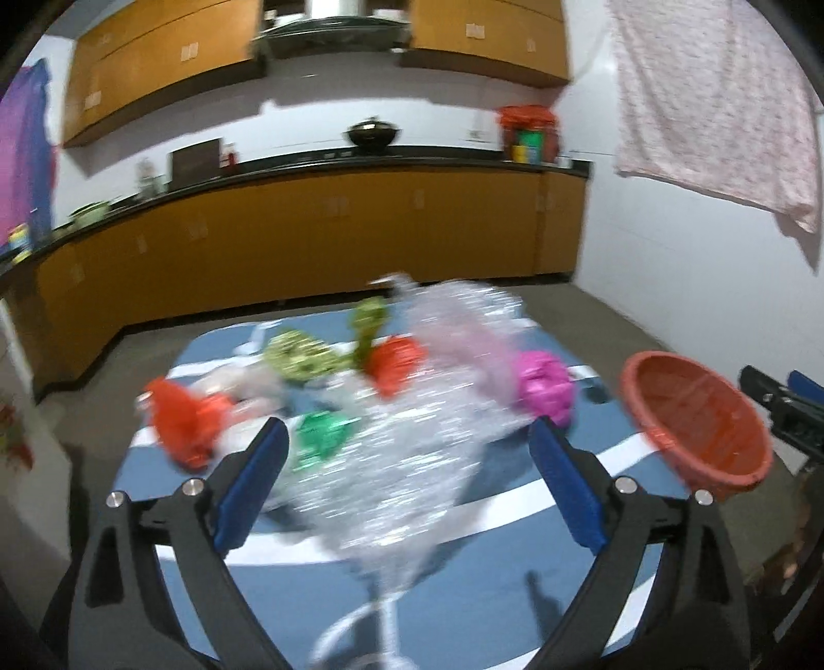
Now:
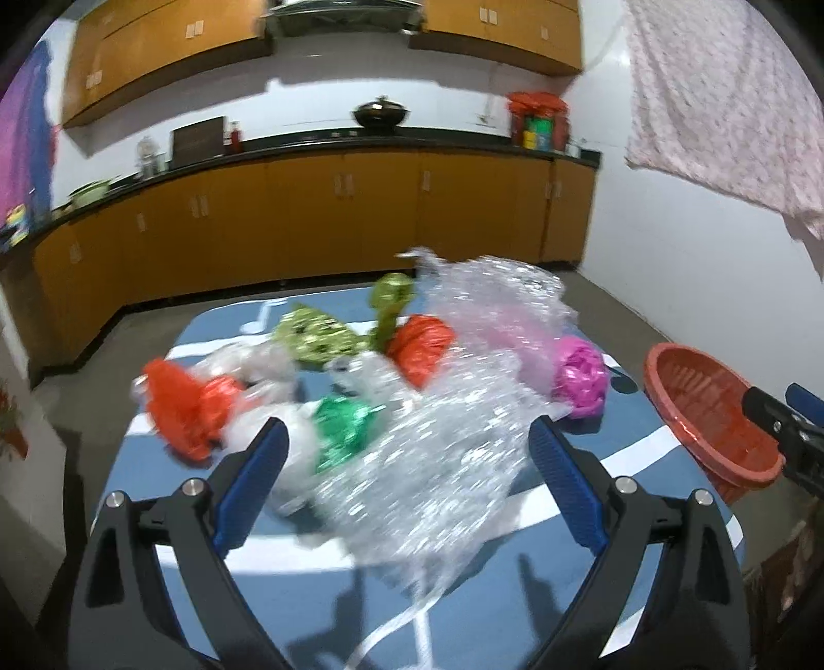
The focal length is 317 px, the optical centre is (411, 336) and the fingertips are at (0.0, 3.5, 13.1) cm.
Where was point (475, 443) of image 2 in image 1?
[431, 449]
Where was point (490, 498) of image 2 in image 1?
[446, 499]
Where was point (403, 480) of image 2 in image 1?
[366, 481]
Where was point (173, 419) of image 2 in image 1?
[173, 433]
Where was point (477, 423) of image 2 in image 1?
[434, 432]
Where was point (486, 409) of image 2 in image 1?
[443, 420]
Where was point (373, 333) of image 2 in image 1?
[355, 353]
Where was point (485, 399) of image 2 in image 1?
[442, 410]
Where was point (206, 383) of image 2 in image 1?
[202, 400]
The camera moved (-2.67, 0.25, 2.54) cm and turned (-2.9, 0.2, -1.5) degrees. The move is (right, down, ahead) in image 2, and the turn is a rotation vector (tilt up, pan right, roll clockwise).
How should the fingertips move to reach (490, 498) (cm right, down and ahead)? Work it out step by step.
Match in image 1: (446, 499)
Lens distortion: too large to triangulate
Depth by eye ≈ 15.3 cm
Right of the camera ≈ 4.3 cm
Down from the camera ≈ 8.8 cm
From the fingertips = (right, down, depth) - fingertips = (4.3, 8.8, 15.3) - (0.0, 3.5, 13.1) = (4.3, 5.3, 2.2) cm
Would closing now pinch that exact spot? no
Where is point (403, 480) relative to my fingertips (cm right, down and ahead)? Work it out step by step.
Match in image 1: (366, 481)
Lens distortion: too large to triangulate
Depth by eye ≈ 15.2 cm
Right of the camera ≈ -0.4 cm
Down from the camera ≈ 7.4 cm
From the fingertips = (right, down, depth) - fingertips = (-0.4, 7.4, 15.2) - (0.0, 3.5, 13.1) = (-0.4, 3.9, 2.1) cm
Would closing now pinch that exact spot? no
